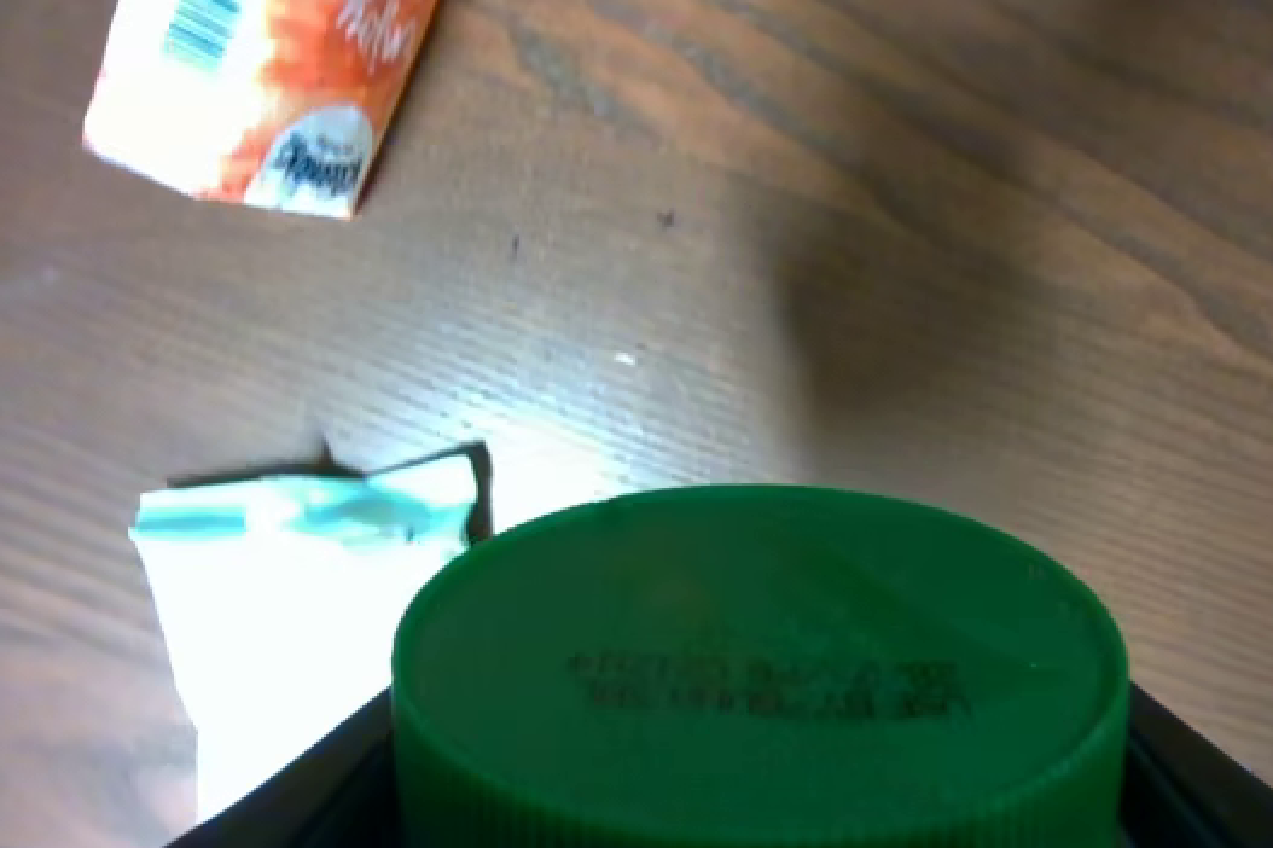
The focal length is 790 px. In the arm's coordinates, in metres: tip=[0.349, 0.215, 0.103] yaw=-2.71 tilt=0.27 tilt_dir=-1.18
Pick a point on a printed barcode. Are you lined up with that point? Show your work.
Printed barcode: pixel (199, 37)
Spot straight below the gripper: (739, 497)
Error right in the image ~ -0.094 m
Error up in the image ~ 0.095 m
Image right, in the arm's axes = (cos(yaw), sin(yaw)) = (cos(-2.71), sin(-2.71)) = (-0.908, -0.418)
Image up, in the arm's axes = (-sin(yaw), cos(yaw)) = (0.418, -0.908)
Move = error right * image right + error up * image up = -0.094 * (-0.908, -0.418) + 0.095 * (0.418, -0.908) = (0.125, -0.047) m
Target = tip + move = (0.349, 0.215) + (0.125, -0.047) = (0.474, 0.168) m
Distance to move = sqrt(0.125**2 + (-0.047)**2) = 0.134 m
Lined up (within 0.02 m)? 0.134 >= 0.02, so no
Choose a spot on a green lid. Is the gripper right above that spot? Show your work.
Green lid: pixel (779, 677)
Spot straight below the gripper: (739, 497)
Error right in the image ~ 0.003 m
Error up in the image ~ 0.018 m (as if seen from straight overhead; perspective puts the point's pixel below the landing spot)
Image right, in the arm's axes = (cos(yaw), sin(yaw)) = (cos(-2.71), sin(-2.71)) = (-0.908, -0.418)
Image up, in the arm's axes = (-sin(yaw), cos(yaw)) = (0.418, -0.908)
Move = error right * image right + error up * image up = 0.003 * (-0.908, -0.418) + 0.018 * (0.418, -0.908) = (0.005, -0.018) m
Target = tip + move = (0.349, 0.215) + (0.005, -0.018) = (0.354, 0.197) m
Distance to move = sqrt(0.005**2 + (-0.018)**2) = 0.019 m
Lined up (within 0.02 m)? 0.019 < 0.02, so yes
